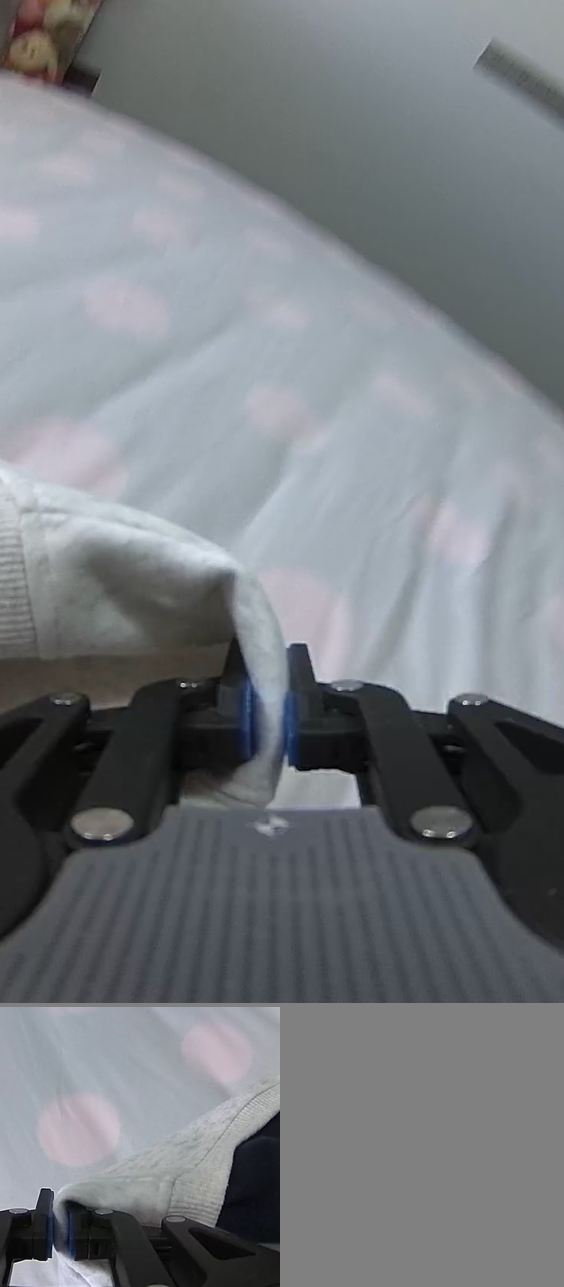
* **distance between the spot at (207, 1062) and the bed at (16, 1021) (meters):** 0.217
* **depth to the spot at (65, 1199) (meters):** 0.124
* **distance between the spot at (22, 1136) and the spot at (191, 1249) (meters):** 0.215
* **further back: the spot at (241, 1254) or the bed at (16, 1021):** bed at (16, 1021)
* **the spot at (177, 1253) camera depth (meters):** 0.088
* **distance from the spot at (177, 1253) to the spot at (65, 1199) (meters):** 0.053
* **camera range to the spot at (207, 1062) (meters):** 0.279
* **the spot at (191, 1249)/the spot at (22, 1136) farther from lens:** spot at (22, 1136)
